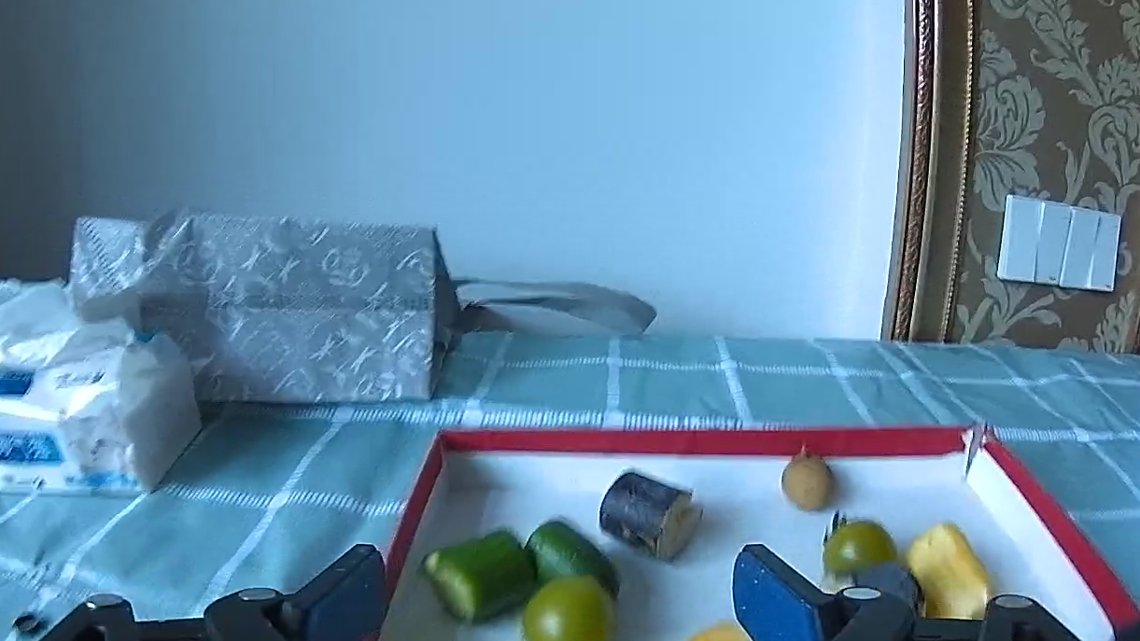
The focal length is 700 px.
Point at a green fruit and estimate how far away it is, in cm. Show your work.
Location: (570, 616)
Endpoints: (522, 622), (613, 622)
Span in pixels = 613 - 522 = 91 px
True span ≈ 3.4 cm
Depth = focal length × true span / span in pixels = 700 × 3.4 / 91 = 26.2 cm
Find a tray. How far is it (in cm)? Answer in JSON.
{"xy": [524, 468], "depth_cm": 37.6}
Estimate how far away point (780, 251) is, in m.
0.724
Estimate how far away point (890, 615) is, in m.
0.087
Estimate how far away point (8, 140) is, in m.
0.696
